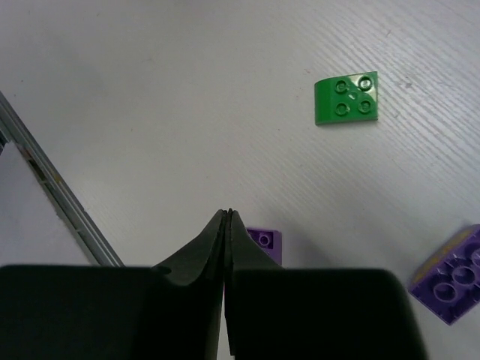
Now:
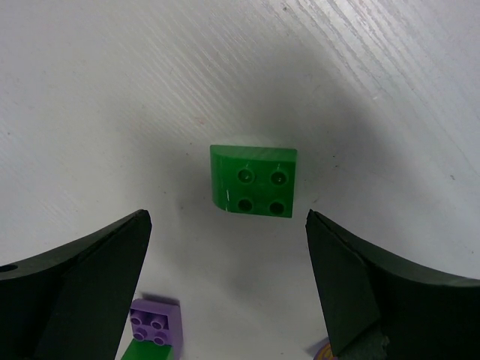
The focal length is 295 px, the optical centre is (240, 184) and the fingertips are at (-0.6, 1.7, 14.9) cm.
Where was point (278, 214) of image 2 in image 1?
[366, 112]
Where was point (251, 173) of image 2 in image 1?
[345, 82]
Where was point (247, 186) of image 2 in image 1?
[341, 94]
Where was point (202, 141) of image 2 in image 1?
[308, 83]
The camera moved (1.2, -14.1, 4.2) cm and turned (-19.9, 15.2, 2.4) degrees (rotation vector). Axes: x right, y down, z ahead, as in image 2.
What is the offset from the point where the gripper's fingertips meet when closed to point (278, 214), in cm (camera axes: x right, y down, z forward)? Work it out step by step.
In image 1: (366, 112)
Lens distortion: small
Corrected for the turn = (366, 112) rotated by (19.9, -15.2, -2.4) degrees = (287, -5)
Disparity in y = -5 - 214 = -219 px
Pixels from centre = -5 - 184 = -189 px
Depth = (focal length * move down - pixels from centre * move ahead) / disparity = (295 * (-14.1) - (-189) * 4.2) / (-219) = (-4159.5 - (-793.8)) / (-219) = -3365.7 / (-219) = 15.4 cm
Right of the camera = (x - centre x) * depth / focal length = (278 - 240) * 15.4 / 295 = 2.0 cm
Down from the camera = (y - centre y) * depth / focal length = (214 - 184) * 15.4 / 295 = 1.6 cm
Offset = (right, down, depth) - fingertips = (2.0, 1.6, 15.4) - (-0.6, 1.7, 14.9) = (2.6, -0.1, 0.5) cm
Would closing now pinch that exact spot? maybe
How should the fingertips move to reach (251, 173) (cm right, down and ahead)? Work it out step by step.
In image 1: (345, 82)
Lens distortion: small
Corrected for the turn = (345, 82) rotated by (19.9, -15.2, -2.4) degrees = (267, -47)
Disparity in y = -47 - 173 = -220 px
Pixels from centre = -47 - 184 = -231 px
Depth = (focal length * move down - pixels from centre * move ahead) / disparity = (295 * (-14.1) - (-231) * 4.2) / (-220) = (-4159.5 - (-970.2)) / (-220) = -3189.3 / (-220) = 14.5 cm
Right of the camera = (x - centre x) * depth / focal length = (251 - 240) * 14.5 / 295 = 0.5 cm
Down from the camera = (y - centre y) * depth / focal length = (173 - 184) * 14.5 / 295 = -0.5 cm
Offset = (right, down, depth) - fingertips = (0.5, -0.5, 14.5) - (-0.6, 1.7, 14.9) = (1.1, -2.2, -0.4) cm
Would closing now pinch that exact spot? maybe
